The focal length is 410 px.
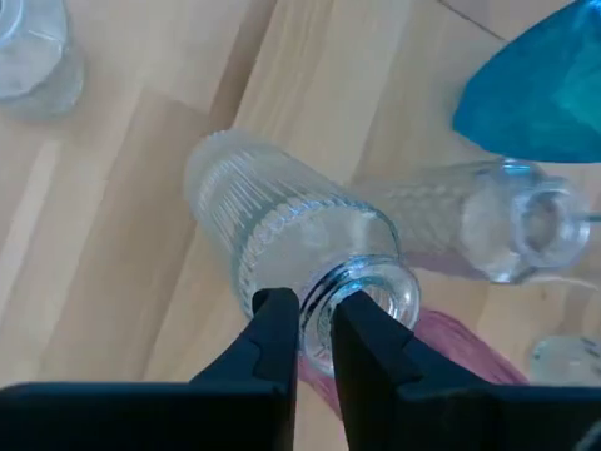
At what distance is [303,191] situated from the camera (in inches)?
4.98

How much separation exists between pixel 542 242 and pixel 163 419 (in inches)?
6.46

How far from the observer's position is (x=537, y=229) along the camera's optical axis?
6.29 inches

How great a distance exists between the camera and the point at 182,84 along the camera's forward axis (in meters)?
0.275

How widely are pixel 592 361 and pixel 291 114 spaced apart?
32.6 cm

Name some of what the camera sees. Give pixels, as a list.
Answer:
- clear ribbed vase [282, 232]

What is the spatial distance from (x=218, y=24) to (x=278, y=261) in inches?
9.19

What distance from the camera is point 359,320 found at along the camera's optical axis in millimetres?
83

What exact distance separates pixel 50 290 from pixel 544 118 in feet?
1.018

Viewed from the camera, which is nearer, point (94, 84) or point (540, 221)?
point (540, 221)

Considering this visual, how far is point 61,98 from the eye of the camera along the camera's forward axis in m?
0.227

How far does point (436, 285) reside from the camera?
353 millimetres

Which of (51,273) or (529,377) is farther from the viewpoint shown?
(529,377)

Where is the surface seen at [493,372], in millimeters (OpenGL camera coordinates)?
(105, -80, -225)

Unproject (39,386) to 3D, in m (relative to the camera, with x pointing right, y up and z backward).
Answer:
(-0.023, -0.014, -0.033)

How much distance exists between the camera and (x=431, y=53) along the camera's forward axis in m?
0.296

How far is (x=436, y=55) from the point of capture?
0.298 meters

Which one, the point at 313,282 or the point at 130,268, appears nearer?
the point at 313,282
